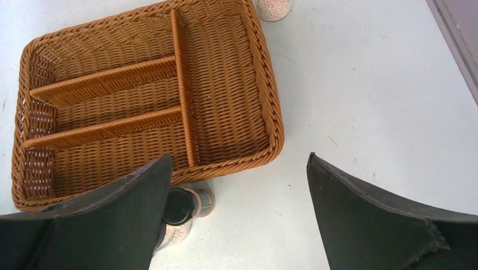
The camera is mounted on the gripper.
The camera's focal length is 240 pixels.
Input: The gripper needs to line up with the tiny dark bottle at (186,205); what side-to-side move does that take? (in m) Tell me briefly.
Output: Something like 0.058 meters to the left.
Input: Along the direction of approach, how far does the tiny dark bottle at (186,205) lie ahead of the tips? (in m) Tell me briefly.
Output: Close to 0.025 meters.
